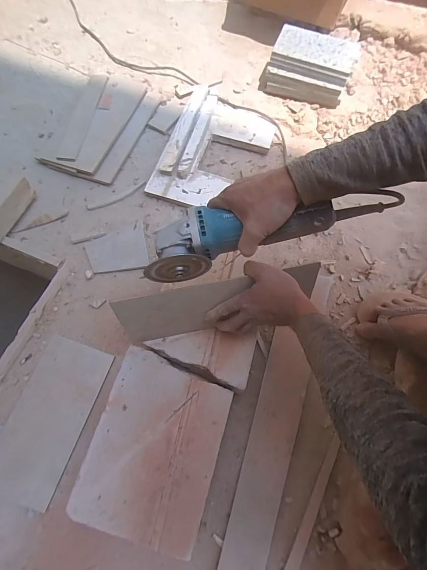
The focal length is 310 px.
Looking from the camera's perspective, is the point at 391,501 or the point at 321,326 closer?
the point at 391,501

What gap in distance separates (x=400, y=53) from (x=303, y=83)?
0.388 m

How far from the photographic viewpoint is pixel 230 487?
53.2 cm

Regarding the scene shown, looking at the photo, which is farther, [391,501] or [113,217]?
[113,217]

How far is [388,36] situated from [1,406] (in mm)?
1379

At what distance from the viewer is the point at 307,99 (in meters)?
0.830

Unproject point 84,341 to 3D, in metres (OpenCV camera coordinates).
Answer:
(-0.264, 0.116, 0.624)

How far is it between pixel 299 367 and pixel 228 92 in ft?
2.489

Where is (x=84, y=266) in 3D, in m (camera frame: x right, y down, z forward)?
(-0.282, -0.041, 0.670)

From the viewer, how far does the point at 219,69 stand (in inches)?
34.53

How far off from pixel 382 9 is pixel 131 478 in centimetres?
135.6

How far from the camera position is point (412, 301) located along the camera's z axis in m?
0.555

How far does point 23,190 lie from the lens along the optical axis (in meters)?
0.698

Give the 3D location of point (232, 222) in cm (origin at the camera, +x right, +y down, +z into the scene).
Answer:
(2.5, -8.1, 39.5)

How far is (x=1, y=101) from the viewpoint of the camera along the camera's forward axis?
33.71 inches

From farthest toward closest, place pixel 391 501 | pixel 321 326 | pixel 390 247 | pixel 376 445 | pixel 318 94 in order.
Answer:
pixel 318 94
pixel 390 247
pixel 321 326
pixel 376 445
pixel 391 501

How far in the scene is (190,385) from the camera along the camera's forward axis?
51.9cm

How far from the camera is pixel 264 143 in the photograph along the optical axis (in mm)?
789

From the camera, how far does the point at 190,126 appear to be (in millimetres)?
782

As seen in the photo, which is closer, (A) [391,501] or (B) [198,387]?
(A) [391,501]

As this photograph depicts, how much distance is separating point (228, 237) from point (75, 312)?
16.24 inches

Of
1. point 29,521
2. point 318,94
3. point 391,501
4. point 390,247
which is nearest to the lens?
point 391,501

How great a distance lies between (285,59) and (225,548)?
3.426ft
